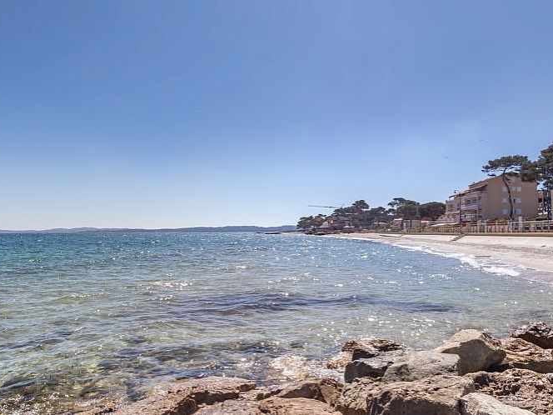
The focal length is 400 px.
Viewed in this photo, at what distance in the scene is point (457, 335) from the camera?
636cm

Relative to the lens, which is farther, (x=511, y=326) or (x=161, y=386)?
(x=511, y=326)

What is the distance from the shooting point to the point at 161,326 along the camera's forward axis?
1013cm

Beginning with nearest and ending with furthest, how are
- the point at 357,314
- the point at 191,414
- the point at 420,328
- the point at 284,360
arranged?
the point at 191,414
the point at 284,360
the point at 420,328
the point at 357,314

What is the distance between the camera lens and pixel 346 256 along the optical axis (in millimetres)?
41599

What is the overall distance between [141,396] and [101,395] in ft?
2.15

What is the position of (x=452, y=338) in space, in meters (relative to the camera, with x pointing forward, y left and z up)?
(6.30, -2.81, -2.09)

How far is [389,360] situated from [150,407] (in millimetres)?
3325

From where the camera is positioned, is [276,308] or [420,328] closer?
[420,328]

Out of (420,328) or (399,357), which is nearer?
(399,357)

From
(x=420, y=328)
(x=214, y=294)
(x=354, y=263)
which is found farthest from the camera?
(x=354, y=263)

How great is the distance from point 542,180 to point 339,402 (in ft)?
252

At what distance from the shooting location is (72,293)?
15238 millimetres

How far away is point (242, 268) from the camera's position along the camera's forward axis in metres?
25.8

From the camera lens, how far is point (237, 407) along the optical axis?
4425mm

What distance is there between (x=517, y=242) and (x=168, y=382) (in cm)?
3895

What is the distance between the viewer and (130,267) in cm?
2636

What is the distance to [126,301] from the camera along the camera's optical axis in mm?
13704

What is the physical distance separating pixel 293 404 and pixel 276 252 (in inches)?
1820

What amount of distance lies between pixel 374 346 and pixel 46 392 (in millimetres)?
5320

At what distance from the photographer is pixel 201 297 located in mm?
14323

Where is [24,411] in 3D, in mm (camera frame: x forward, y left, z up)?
(5630, 3461, -2804)

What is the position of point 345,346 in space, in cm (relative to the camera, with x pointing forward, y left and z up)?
(789, -136, -274)
